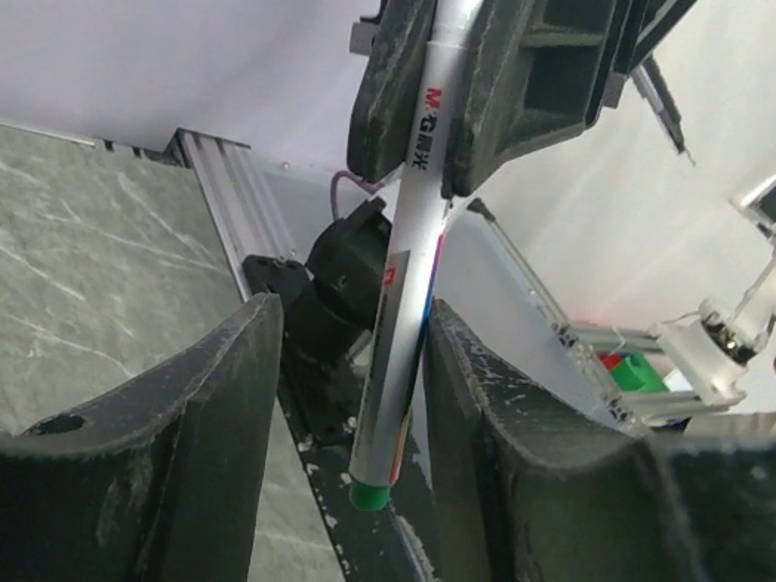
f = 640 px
State the distance between the gripper fingertips and the white pen. Report lengths in m. 0.039
